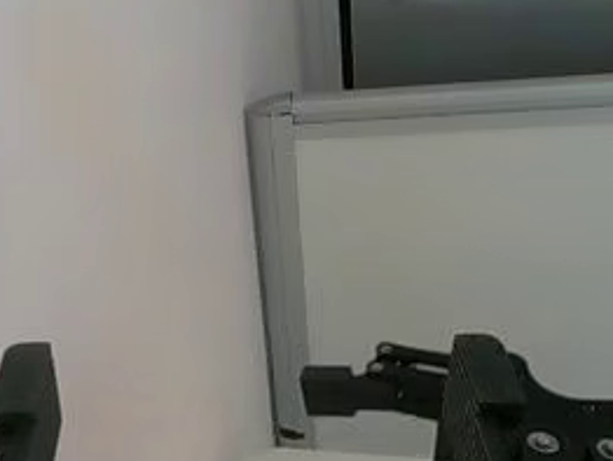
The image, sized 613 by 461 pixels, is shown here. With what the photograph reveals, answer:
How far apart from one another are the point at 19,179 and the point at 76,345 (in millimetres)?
97

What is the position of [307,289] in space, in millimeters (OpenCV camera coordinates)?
(0, 54, 838)

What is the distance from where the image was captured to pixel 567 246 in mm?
828

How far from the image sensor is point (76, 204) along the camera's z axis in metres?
0.415

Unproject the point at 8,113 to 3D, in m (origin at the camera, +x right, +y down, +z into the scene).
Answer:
(-0.114, -0.045, 0.345)

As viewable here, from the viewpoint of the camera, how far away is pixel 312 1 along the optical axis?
3.551ft

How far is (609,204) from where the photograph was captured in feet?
2.678

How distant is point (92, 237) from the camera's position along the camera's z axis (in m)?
0.436

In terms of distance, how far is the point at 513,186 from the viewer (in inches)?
31.96

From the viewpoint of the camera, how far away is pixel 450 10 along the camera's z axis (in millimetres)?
1219

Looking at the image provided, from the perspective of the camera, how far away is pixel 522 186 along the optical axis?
81.2cm

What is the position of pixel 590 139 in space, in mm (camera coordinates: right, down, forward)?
(237, -76, 800)

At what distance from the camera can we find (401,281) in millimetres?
837
